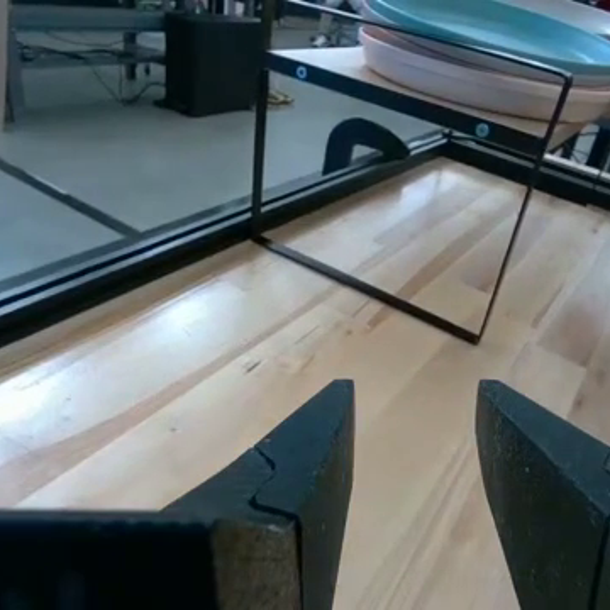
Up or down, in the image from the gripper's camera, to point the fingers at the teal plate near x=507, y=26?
up
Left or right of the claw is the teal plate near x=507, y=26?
right
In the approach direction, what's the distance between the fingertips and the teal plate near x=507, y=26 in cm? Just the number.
38.5
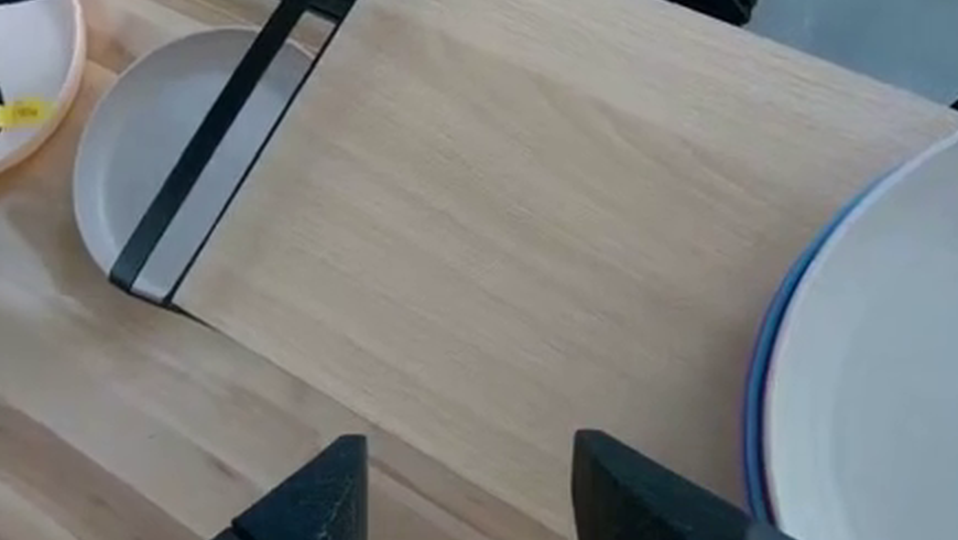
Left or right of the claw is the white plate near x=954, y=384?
right
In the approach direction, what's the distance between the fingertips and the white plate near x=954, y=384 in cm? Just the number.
10.1
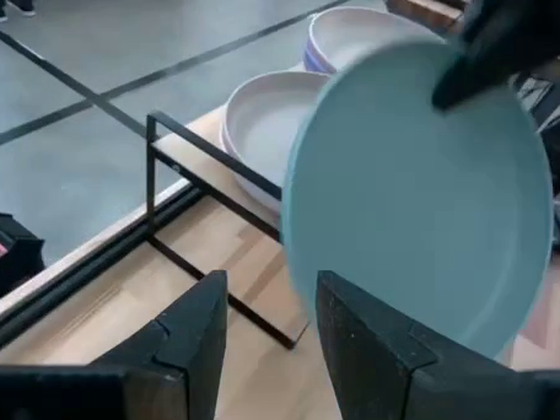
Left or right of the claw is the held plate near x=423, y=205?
right
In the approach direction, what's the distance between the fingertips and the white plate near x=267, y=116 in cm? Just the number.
31.5
